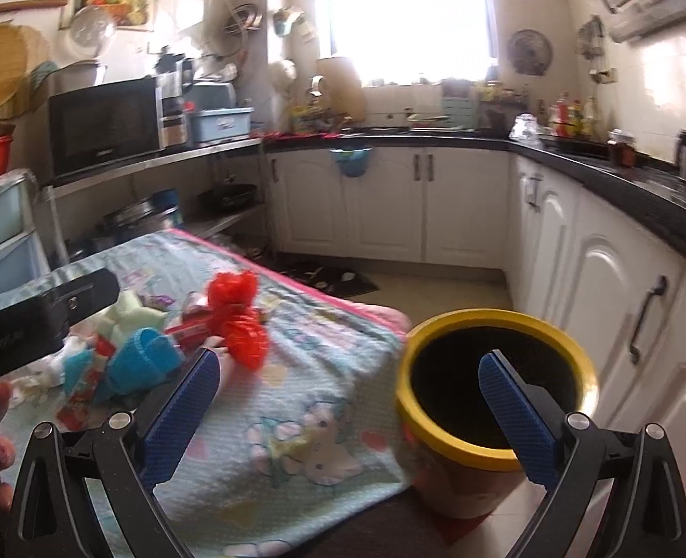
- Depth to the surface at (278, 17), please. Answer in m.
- 1.507 metres
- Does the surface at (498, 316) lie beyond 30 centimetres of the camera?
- yep
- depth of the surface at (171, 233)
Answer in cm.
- 78.4 centimetres
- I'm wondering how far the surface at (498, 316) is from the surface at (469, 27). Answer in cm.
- 200.1 centimetres
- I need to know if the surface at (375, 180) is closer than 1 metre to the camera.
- nope
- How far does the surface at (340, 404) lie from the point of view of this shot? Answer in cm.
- 27.7 centimetres
